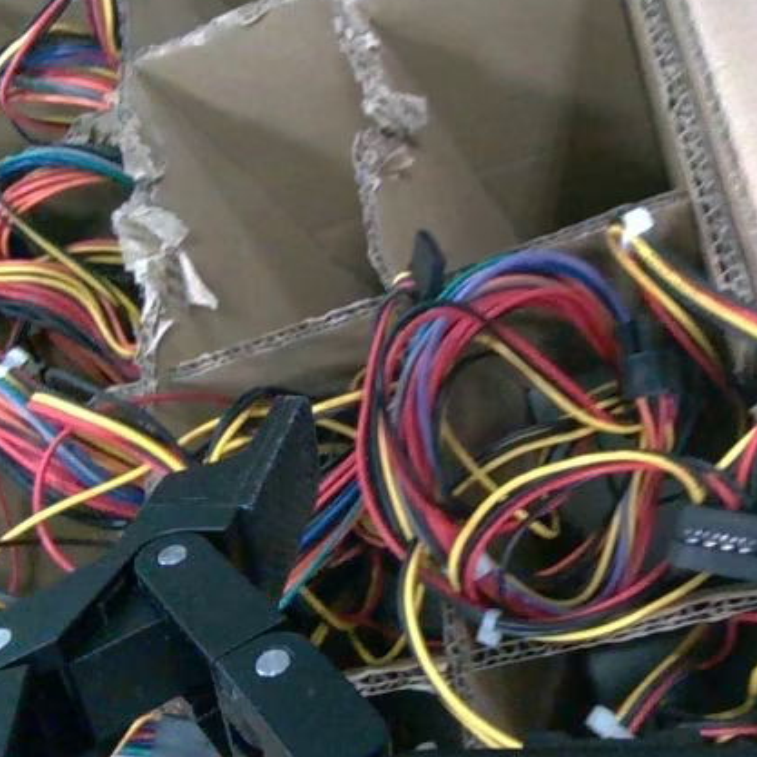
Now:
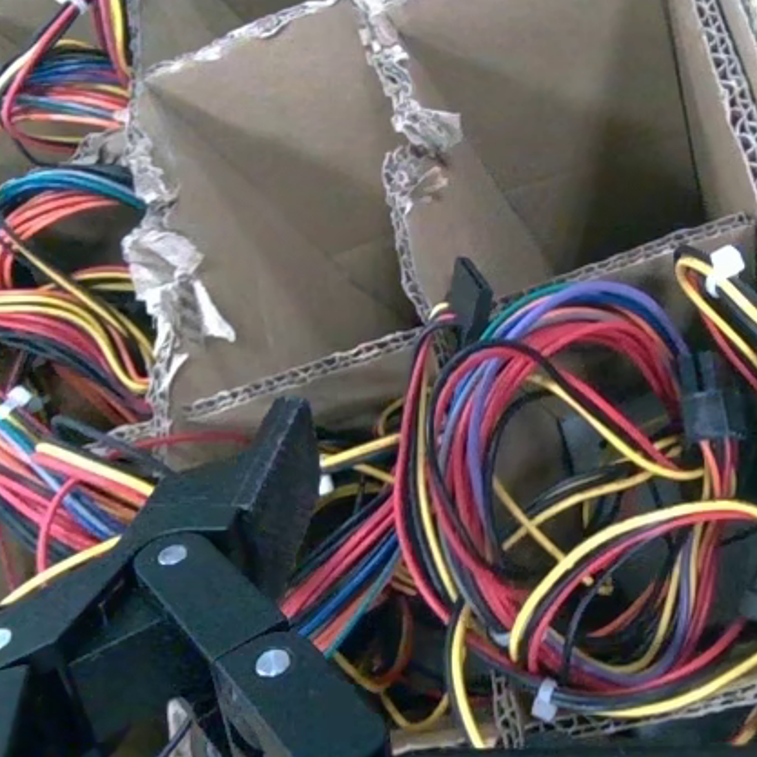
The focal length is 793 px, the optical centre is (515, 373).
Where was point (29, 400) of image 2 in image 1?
[26, 361]
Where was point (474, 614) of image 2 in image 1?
[427, 552]
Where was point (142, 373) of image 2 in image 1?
[130, 338]
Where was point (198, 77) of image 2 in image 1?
[183, 61]
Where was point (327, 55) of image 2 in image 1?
[303, 42]
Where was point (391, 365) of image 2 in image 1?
[359, 331]
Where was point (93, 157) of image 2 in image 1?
[85, 136]
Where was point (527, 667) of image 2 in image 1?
[470, 595]
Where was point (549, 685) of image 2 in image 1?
[493, 614]
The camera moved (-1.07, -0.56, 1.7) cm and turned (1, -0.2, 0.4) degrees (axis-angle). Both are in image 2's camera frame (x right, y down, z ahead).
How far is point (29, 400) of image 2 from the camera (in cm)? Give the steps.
In image 1: (26, 361)
Lens distortion: small
Corrected for the turn = (26, 361) rotated by (-1, 0.2, -0.4) degrees = (30, 378)
Parallax in y = 378 - 400 = -22 px
Pixels from centre = 378 - 373 = 5 px
Depth = (focal length * move down - pixels from centre * move ahead) / parallax = (793 * (-0.56) - 5 * 1.7) / (-22) = (-444.08 - 8.5) / (-22) = -452.58 / (-22) = 20.6 cm
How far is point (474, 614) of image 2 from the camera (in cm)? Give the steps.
In image 1: (427, 552)
Lens distortion: small
Corrected for the turn = (427, 552) rotated by (-1, 0.2, -0.4) degrees = (431, 567)
Parallax in y = 567 - 614 = -47 px
Pixels from centre = 567 - 373 = 194 px
Depth = (focal length * move down - pixels from centre * move ahead) / parallax = (793 * (-0.56) - 194 * 1.7) / (-47) = (-444.08 - 329.8) / (-47) = -773.88 / (-47) = 16.5 cm
